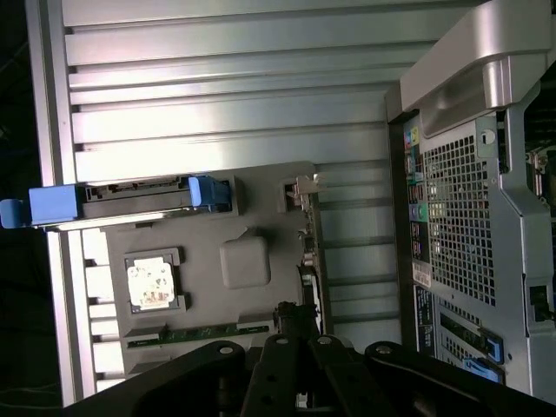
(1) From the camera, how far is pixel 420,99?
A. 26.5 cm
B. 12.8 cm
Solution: A
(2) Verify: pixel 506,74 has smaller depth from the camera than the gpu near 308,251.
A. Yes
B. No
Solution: A
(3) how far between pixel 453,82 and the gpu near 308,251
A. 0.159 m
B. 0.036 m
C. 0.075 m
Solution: A
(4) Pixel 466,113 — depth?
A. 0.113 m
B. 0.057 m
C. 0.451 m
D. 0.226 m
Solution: D
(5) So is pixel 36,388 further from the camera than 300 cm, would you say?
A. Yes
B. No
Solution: B
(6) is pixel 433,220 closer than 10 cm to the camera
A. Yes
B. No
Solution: B
